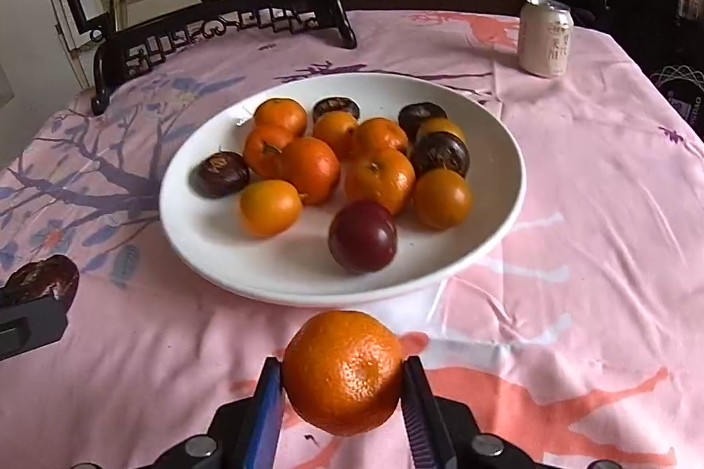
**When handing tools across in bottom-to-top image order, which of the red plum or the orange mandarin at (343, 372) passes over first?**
the orange mandarin

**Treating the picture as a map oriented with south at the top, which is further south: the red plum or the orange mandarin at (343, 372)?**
the red plum

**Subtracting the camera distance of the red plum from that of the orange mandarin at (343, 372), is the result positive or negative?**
negative

